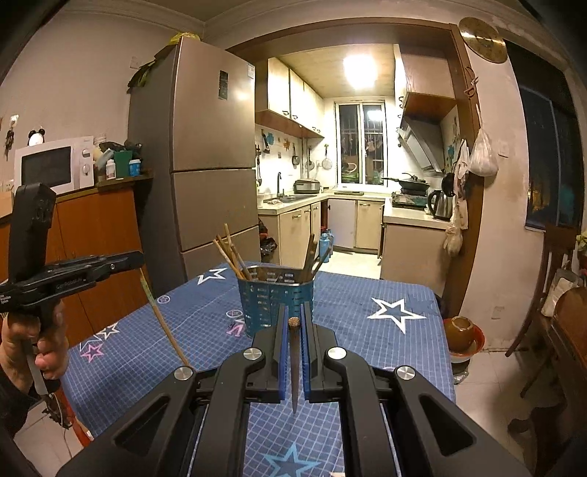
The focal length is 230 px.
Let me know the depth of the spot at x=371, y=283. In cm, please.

About 67.1 centimeters.

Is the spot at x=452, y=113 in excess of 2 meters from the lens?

No.

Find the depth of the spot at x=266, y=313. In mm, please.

About 421 millimeters.

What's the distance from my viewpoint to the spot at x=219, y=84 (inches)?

About 33.9 inches.

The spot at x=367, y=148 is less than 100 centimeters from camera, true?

No.

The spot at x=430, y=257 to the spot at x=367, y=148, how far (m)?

About 2.353 meters.

